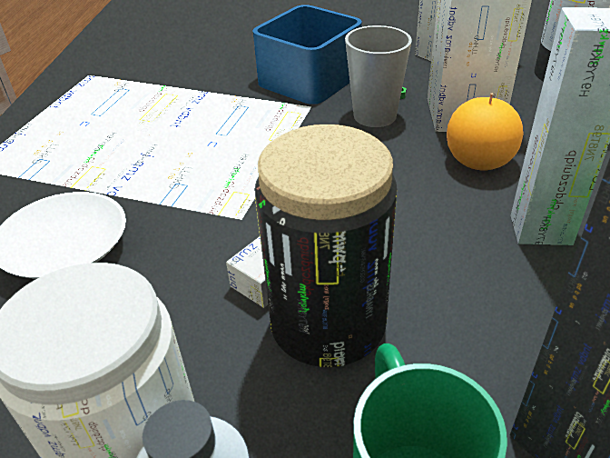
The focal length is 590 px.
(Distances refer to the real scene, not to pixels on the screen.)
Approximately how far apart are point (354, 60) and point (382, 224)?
1.026ft

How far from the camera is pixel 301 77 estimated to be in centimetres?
68.2

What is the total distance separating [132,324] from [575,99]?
331 mm

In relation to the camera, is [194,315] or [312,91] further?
[312,91]

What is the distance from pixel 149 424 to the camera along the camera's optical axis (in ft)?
0.877

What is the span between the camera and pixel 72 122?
685mm

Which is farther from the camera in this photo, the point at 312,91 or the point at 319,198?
the point at 312,91

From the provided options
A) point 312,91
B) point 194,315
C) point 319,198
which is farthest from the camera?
point 312,91

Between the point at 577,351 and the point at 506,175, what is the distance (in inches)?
12.48

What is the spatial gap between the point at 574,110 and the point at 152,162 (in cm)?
40.5

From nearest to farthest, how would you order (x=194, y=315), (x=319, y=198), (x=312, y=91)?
1. (x=319, y=198)
2. (x=194, y=315)
3. (x=312, y=91)

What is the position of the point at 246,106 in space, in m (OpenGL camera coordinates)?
(-0.068, 0.143, -0.698)

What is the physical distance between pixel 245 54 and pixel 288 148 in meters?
0.488

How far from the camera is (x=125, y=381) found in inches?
10.98

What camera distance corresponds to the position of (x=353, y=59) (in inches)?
23.93

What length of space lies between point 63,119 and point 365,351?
0.468 m

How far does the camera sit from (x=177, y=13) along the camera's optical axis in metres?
0.918

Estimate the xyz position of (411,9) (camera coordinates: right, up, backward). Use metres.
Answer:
(0.164, 0.338, -0.905)

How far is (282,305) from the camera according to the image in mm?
389

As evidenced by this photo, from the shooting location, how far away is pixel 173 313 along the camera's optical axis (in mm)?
464

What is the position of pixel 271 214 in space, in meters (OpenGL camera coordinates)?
(-0.019, 0.008, -0.342)

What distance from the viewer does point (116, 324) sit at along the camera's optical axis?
0.284m
